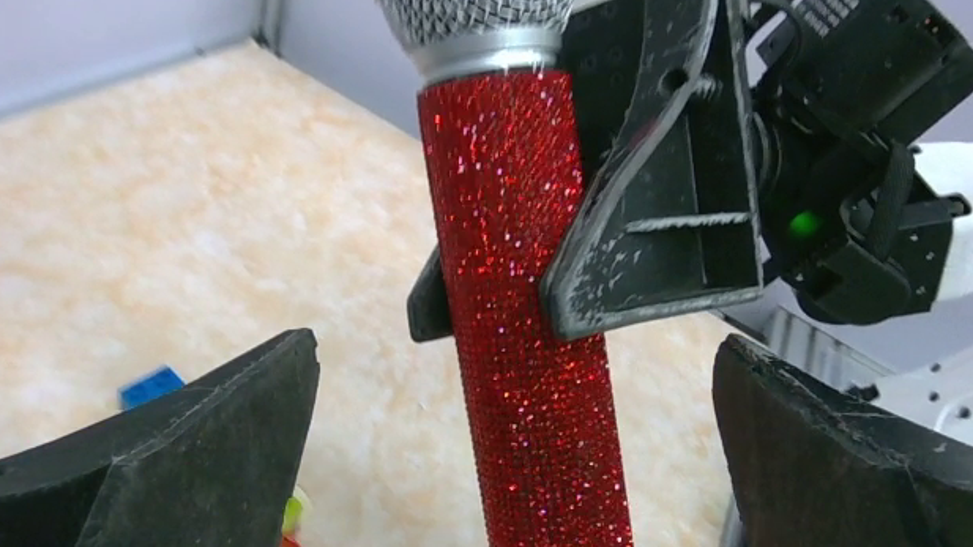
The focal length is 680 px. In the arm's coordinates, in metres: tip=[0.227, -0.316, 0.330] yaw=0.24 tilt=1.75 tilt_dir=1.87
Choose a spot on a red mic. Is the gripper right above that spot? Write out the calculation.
Red mic: at (530, 360)
Where the gripper would land: below the image
Offset right in the image: about 0.010 m
Offset up in the image: about 0.010 m
Image right, in the arm's axes = (cos(yaw), sin(yaw)) = (cos(0.24), sin(0.24)) = (0.971, 0.238)
Image up, in the arm's axes = (-sin(yaw), cos(yaw)) = (-0.238, 0.971)
Move = offset right * image right + offset up * image up = 0.010 * (0.971, 0.238) + 0.010 * (-0.238, 0.971) = (0.007, 0.012) m
New position = tip + move = (0.227, -0.316) + (0.007, 0.012) = (0.234, -0.304) m
Distance to move = sqrt(0.007^2 + 0.012^2) = 0.014 m
Lined up (within 0.02 m)? 0.014 < 0.02, so yes
